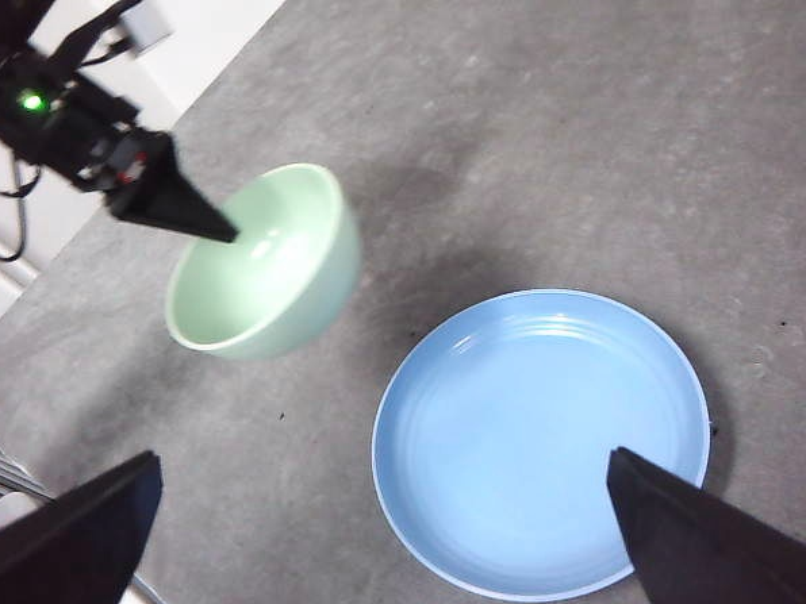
Horizontally, relative to the blue plate at (503, 415), is the green bowl at (260, 293) left or right in the picture?
[a] left
[b] right
a
To put the green bowl at (260, 293) at the blue plate at (503, 415), which way in the frame must it move? Pick up or down.
[a] up
[b] down
b
